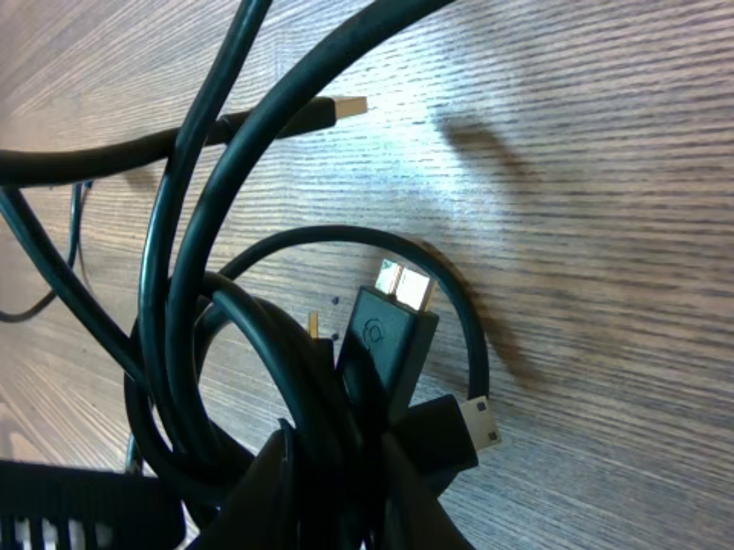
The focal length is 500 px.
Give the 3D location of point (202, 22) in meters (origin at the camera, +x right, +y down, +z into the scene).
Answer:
(-0.075, -0.116, 0.221)

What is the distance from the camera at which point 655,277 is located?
4.77 inches

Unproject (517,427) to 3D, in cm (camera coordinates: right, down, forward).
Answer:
(4.4, 4.4, 14.7)

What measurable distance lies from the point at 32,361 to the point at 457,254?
453 millimetres

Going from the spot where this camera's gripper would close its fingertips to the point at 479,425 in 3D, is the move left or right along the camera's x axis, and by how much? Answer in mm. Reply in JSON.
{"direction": "right", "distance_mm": 32}

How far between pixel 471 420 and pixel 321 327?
89mm

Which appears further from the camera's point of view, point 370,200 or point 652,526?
point 370,200

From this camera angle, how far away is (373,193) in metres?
0.17

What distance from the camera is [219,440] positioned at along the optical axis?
10.9 cm

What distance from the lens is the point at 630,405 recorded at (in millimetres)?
128

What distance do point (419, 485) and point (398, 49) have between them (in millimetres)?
134

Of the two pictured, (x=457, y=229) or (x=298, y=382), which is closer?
(x=298, y=382)

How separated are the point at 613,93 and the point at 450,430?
0.291 feet

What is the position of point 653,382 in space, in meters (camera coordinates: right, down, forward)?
(0.069, 0.026, 0.124)

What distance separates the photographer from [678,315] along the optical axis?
4.70 inches

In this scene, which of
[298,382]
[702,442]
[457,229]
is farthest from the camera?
[457,229]

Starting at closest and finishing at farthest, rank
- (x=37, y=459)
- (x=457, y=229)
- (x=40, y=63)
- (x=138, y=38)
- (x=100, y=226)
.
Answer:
1. (x=457, y=229)
2. (x=138, y=38)
3. (x=100, y=226)
4. (x=40, y=63)
5. (x=37, y=459)

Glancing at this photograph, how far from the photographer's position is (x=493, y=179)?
0.14 m

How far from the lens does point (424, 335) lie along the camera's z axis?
10.2 centimetres

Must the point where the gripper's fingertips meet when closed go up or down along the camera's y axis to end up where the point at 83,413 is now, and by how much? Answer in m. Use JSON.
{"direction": "down", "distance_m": 0.073}

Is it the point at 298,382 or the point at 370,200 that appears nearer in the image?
the point at 298,382

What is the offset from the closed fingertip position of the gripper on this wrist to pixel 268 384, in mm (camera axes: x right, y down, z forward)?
(-38, 14, 124)

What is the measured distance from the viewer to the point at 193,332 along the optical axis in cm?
10.1

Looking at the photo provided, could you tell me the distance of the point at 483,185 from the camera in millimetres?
146

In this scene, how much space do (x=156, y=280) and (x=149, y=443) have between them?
0.123 ft

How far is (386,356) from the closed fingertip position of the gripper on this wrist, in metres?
0.02

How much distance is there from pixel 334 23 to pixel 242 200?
0.08 meters
